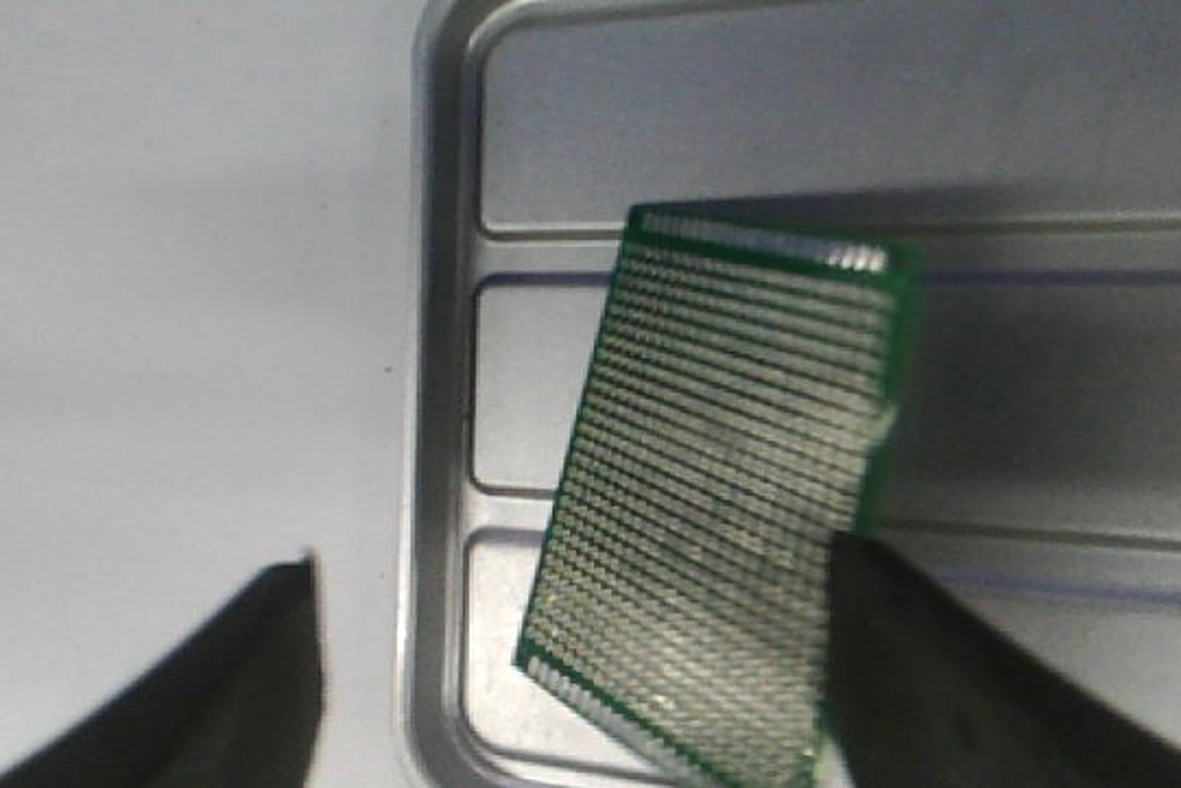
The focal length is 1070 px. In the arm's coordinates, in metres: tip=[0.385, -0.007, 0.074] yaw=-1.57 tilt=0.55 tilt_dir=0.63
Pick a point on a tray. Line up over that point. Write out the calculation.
Tray: at (1003, 77)
Where the gripper would land: (678, 576)
Offset right in the picture ≈ 0.048 m
Offset up in the picture ≈ 0.073 m
Picture right, in the arm's axes = (cos(yaw), sin(yaw)) = (cos(-1.57), sin(-1.57)) = (0.001, -1.000)
Picture up, in the arm's axes = (-sin(yaw), cos(yaw)) = (1.000, 0.001)
Move = offset right × picture right + offset up × picture up = 0.048 × (0.001, -1.000) + 0.073 × (1.000, 0.001) = (0.073, -0.048) m
Goal = tip + move = (0.385, -0.007) + (0.073, -0.048) = (0.458, -0.055) m
Length of the move = √(0.073² + (-0.048)²) = 0.087 m
Lined up to begin with (within 0.02 m)? 0.087 ≥ 0.02, so no
